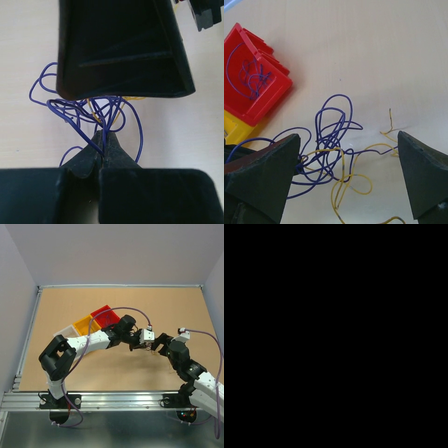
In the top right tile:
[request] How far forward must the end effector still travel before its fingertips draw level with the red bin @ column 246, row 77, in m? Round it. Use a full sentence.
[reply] Along where the gripper points, the separation between its tips and the red bin @ column 246, row 77 is 0.27 m.
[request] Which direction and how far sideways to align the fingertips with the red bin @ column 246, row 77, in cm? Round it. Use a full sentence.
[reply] The lateral move that lines the hand up with the red bin @ column 246, row 77 is 26 cm to the left.
